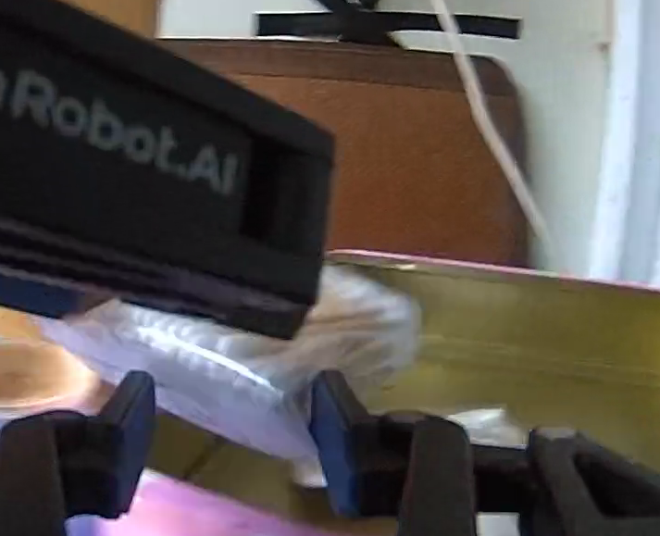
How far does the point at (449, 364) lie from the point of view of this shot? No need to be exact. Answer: About 0.47 meters from the camera.
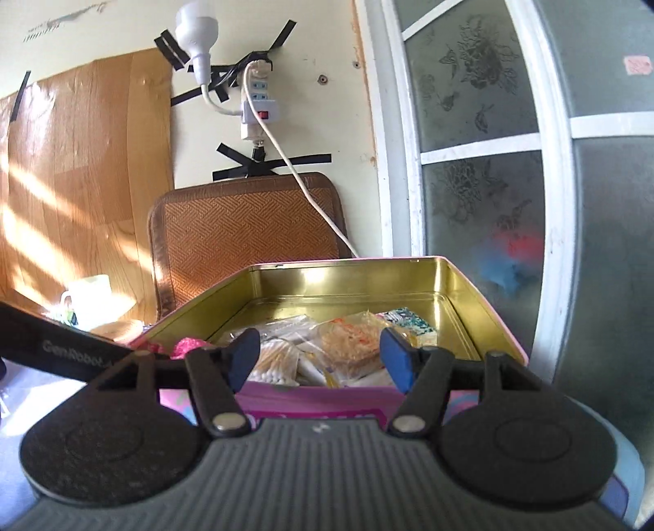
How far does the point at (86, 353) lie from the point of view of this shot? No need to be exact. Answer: About 0.09 meters from the camera.
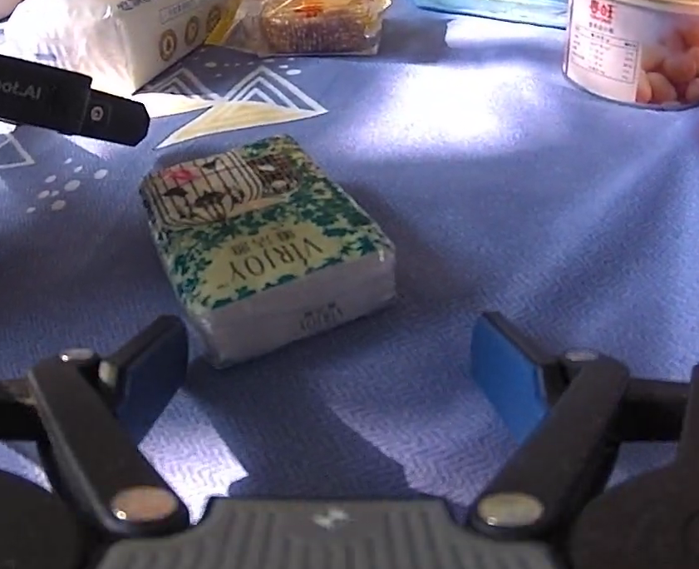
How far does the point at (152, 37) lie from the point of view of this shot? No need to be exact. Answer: About 0.30 meters from the camera.
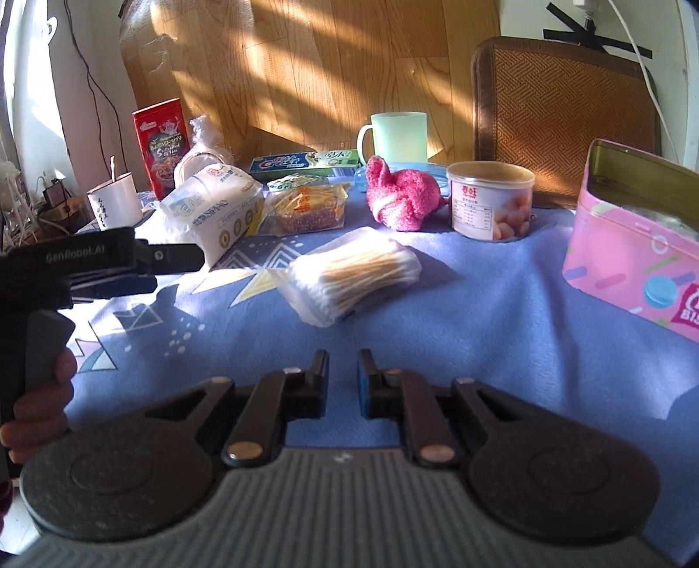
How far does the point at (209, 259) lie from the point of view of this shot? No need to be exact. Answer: About 0.29 meters from the camera.
